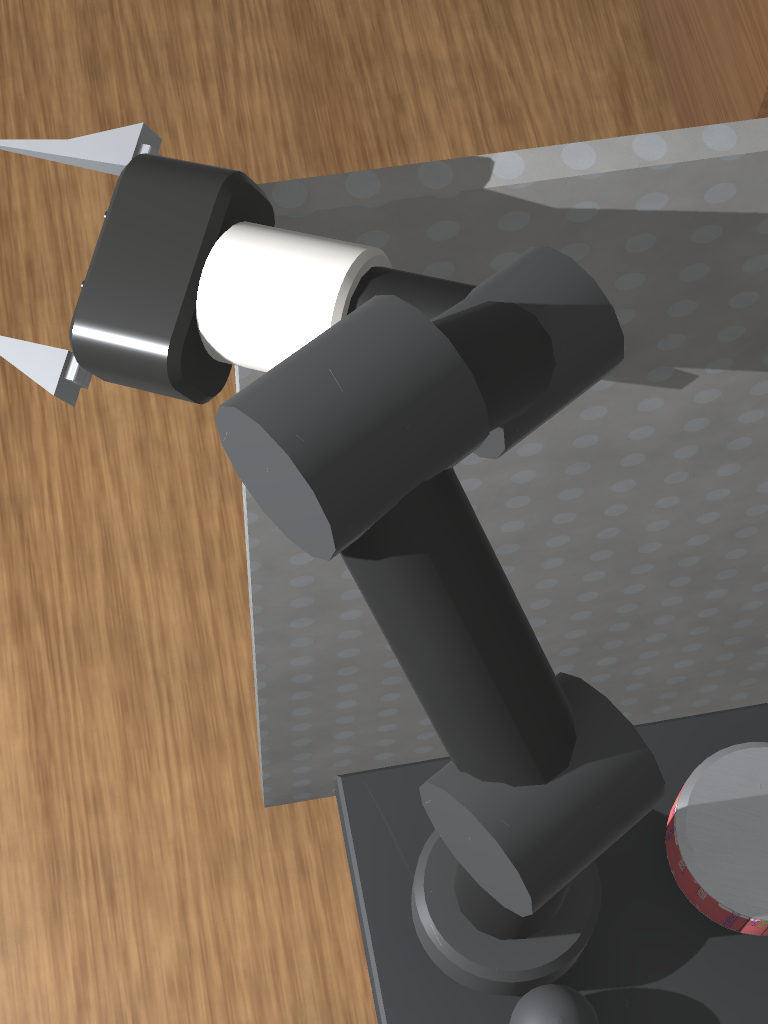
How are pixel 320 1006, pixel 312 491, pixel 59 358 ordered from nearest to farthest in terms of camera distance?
pixel 312 491 < pixel 59 358 < pixel 320 1006

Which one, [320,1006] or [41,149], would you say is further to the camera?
[320,1006]

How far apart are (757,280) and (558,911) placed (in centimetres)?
39.6

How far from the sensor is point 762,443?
1249 mm

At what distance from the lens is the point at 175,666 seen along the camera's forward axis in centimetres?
179.8

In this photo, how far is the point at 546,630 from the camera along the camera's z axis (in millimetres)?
1476

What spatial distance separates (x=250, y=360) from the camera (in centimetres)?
84.8

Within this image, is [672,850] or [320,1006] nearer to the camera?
[672,850]

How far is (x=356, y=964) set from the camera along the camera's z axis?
1678 mm

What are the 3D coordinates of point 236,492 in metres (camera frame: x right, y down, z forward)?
(-0.146, -0.019, 1.883)

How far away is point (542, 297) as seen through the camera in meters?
0.793

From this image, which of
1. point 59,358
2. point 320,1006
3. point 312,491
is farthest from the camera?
point 320,1006

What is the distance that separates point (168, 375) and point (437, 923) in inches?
10.69

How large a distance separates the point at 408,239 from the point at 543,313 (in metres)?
0.186

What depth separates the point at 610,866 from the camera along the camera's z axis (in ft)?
2.932

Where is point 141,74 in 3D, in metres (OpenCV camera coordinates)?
(-0.270, -0.487, 2.111)

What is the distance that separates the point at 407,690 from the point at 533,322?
0.788 metres

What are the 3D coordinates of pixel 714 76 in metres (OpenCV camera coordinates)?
(0.342, -0.450, 1.962)

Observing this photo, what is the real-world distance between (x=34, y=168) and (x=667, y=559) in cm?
96.8

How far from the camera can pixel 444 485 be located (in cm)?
65.6

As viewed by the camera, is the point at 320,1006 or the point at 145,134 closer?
the point at 145,134

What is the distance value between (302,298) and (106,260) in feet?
0.331

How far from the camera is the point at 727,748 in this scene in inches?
34.99
